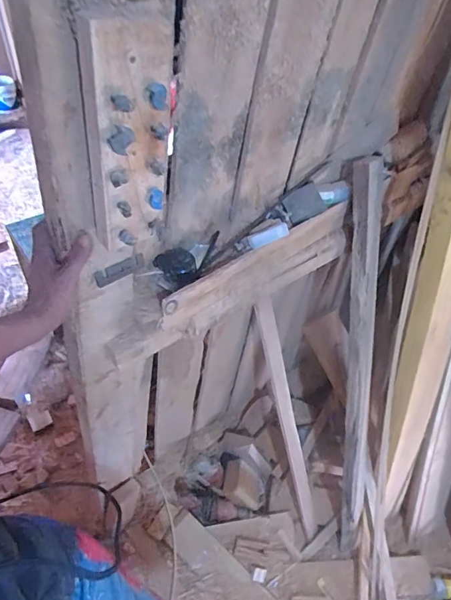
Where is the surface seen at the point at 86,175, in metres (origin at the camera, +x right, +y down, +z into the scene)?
(-0.175, -0.156, 0.562)

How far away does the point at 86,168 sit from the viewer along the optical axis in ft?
1.823

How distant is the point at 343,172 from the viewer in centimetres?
97.4

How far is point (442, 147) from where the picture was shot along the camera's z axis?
2.715 ft

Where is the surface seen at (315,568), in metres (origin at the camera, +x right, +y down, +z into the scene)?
(0.292, 0.874, 1.396)

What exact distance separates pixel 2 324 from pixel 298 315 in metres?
1.115

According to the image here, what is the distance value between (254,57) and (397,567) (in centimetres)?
155.3

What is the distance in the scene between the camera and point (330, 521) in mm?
1487

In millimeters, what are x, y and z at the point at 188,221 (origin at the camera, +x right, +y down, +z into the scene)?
(-68, -143, 815)

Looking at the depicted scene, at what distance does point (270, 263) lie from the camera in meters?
0.914

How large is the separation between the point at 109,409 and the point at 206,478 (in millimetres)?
677

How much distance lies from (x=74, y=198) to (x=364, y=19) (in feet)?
1.910

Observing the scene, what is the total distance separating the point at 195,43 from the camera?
1.921ft

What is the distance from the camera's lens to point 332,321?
4.853 feet

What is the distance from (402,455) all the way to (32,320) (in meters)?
1.249

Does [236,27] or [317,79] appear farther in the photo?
[317,79]

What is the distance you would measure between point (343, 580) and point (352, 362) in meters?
0.788

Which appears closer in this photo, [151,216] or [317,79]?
[151,216]

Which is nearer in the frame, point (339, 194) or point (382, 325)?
point (339, 194)

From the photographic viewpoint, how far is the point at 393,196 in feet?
3.612

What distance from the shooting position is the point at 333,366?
1.555m

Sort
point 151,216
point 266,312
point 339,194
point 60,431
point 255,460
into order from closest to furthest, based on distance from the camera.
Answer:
point 151,216
point 339,194
point 266,312
point 255,460
point 60,431

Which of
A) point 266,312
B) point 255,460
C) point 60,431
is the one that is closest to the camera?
point 266,312
